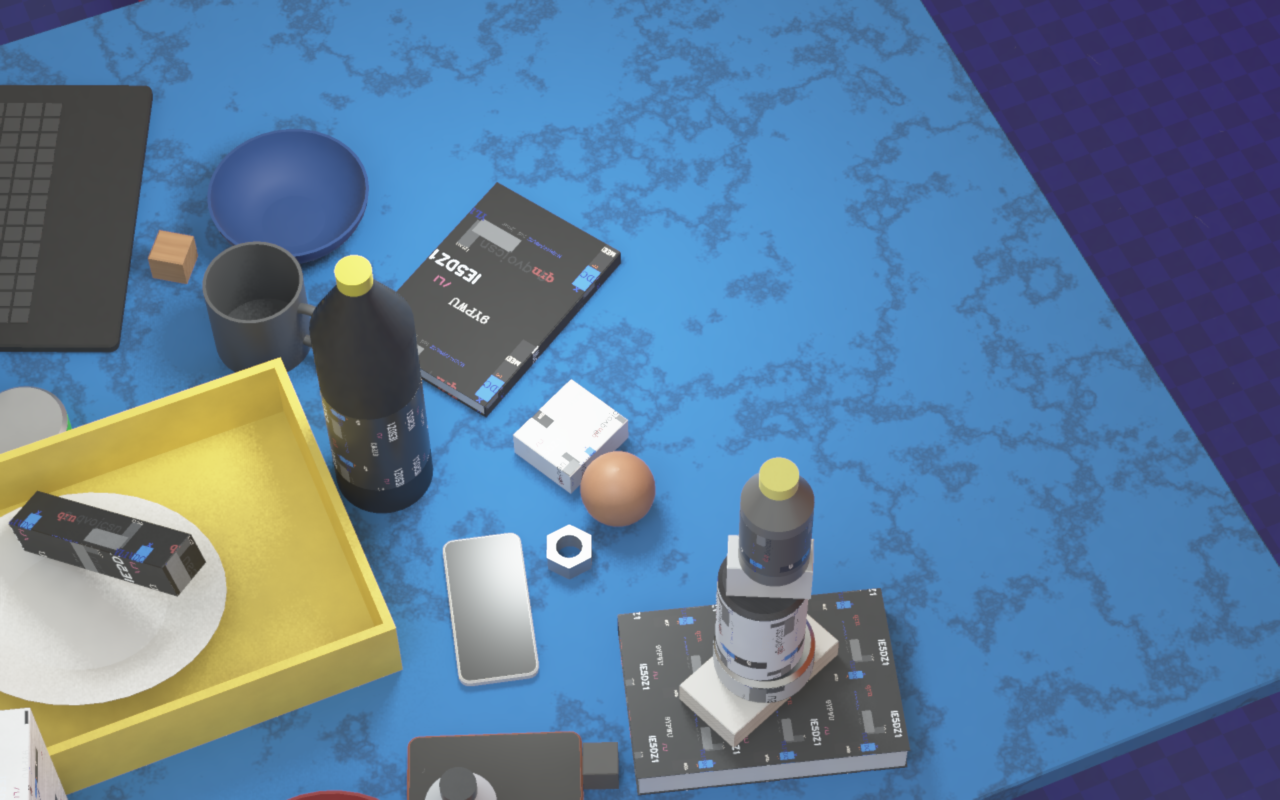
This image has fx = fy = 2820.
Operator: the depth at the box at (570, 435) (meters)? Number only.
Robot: 2.54
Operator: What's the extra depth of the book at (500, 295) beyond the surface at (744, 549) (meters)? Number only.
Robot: 0.46
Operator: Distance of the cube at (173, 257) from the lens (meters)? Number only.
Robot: 2.65
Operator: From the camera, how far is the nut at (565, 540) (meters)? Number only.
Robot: 2.50
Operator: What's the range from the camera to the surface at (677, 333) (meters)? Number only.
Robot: 2.64
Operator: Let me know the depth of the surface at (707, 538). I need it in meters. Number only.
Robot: 2.51
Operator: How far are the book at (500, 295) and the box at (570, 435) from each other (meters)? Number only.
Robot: 0.18
